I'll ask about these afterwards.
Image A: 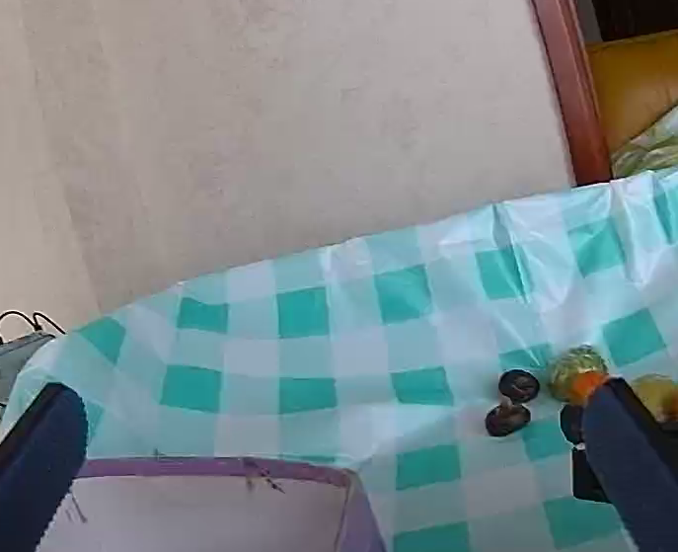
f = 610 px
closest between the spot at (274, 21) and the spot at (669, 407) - The spot at (669, 407).
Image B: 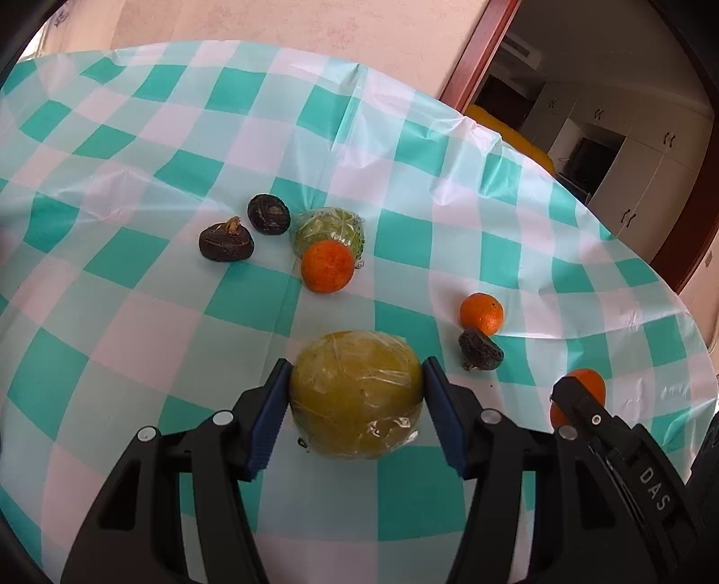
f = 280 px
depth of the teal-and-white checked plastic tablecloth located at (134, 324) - 127mm.
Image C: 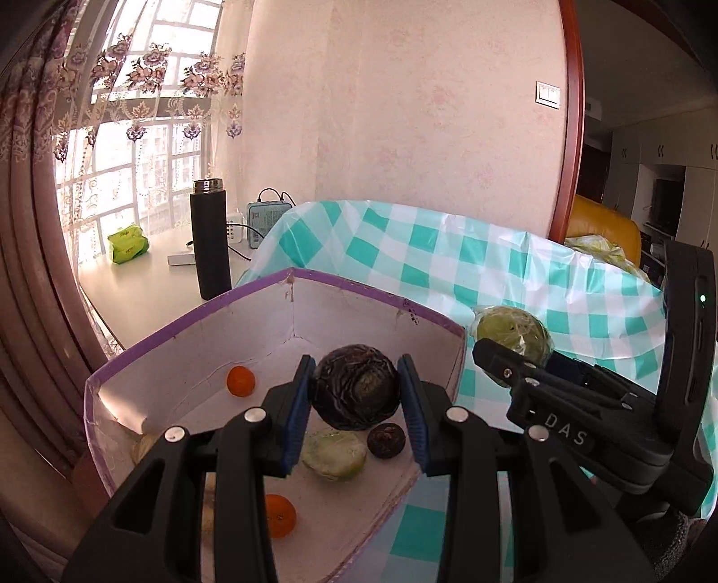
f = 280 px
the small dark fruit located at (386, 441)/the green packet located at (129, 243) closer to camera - The small dark fruit.
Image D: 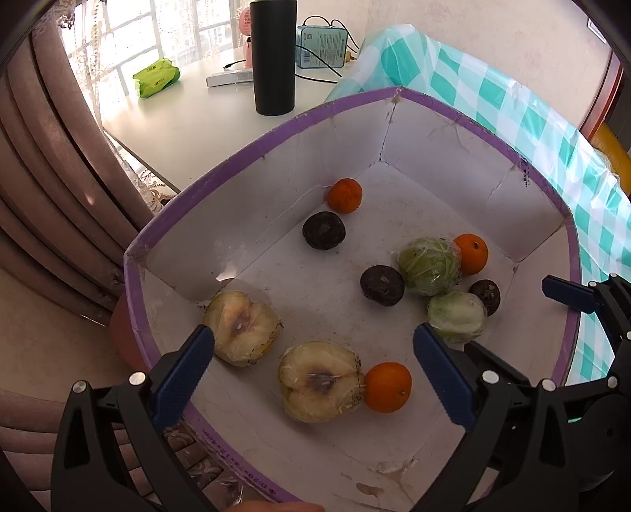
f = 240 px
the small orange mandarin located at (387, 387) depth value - 157mm.
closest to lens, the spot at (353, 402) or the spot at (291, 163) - The spot at (353, 402).
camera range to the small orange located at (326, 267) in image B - 185mm.
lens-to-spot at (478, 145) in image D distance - 206mm.
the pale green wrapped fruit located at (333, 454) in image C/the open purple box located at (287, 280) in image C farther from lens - The open purple box.
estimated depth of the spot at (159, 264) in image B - 164mm.
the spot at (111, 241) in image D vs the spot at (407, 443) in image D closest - The spot at (407, 443) in image D.
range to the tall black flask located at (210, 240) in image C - 425mm.
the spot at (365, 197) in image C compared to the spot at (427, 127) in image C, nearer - The spot at (427, 127) in image C.
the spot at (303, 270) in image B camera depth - 192mm.
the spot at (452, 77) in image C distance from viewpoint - 712mm.
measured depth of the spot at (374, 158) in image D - 299mm.
